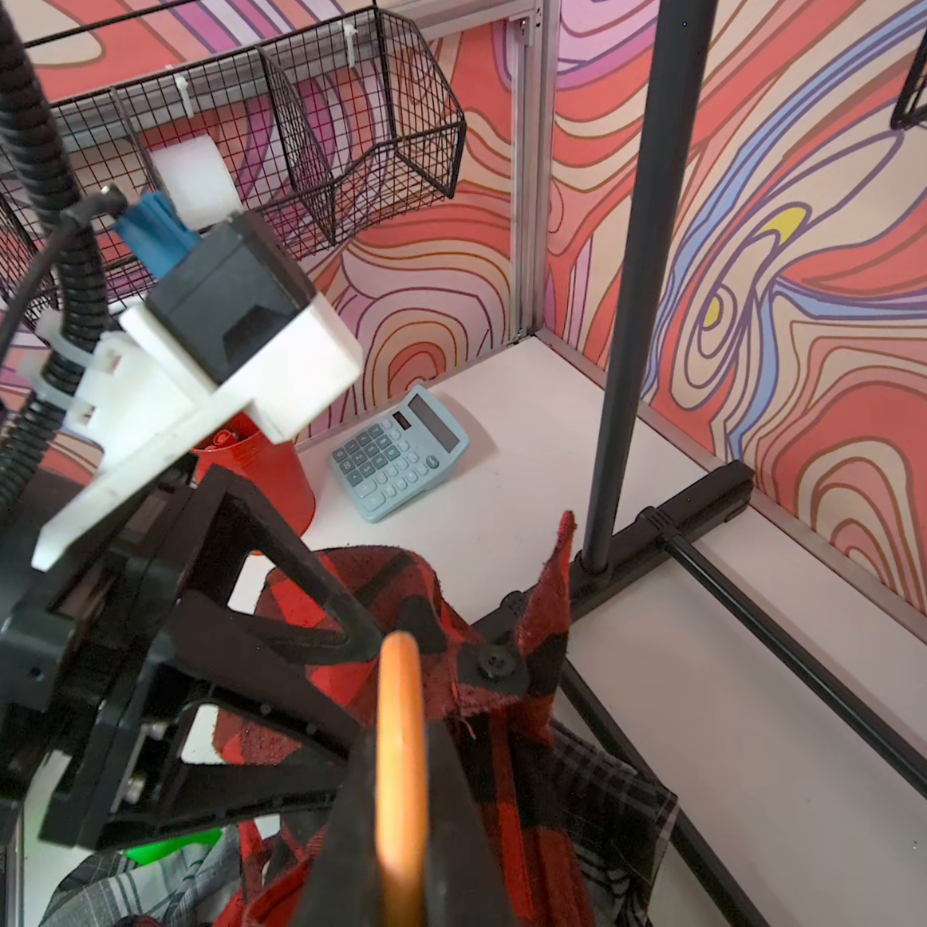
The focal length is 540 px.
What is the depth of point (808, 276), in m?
0.460
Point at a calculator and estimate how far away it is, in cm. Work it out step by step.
Position in the image: (391, 463)
Opposite edges: (349, 494), (451, 414)
Apparent span = √((451 - 349)² + (494 - 414)²) = 130 px
Actual span ≈ 14.7 cm
Distance = focal length · actual span / apparent span = 540 · 14.7 / 130 = 61.1 cm
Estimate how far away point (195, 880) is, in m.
0.308
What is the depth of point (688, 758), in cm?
40.9
